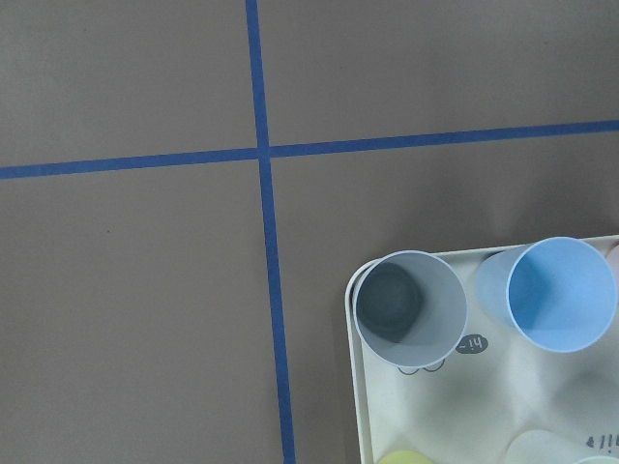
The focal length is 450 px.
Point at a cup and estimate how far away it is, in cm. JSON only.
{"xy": [551, 289], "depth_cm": 35.3}
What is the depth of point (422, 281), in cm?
35.6
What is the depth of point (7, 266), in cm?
37.0
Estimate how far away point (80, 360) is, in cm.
36.8
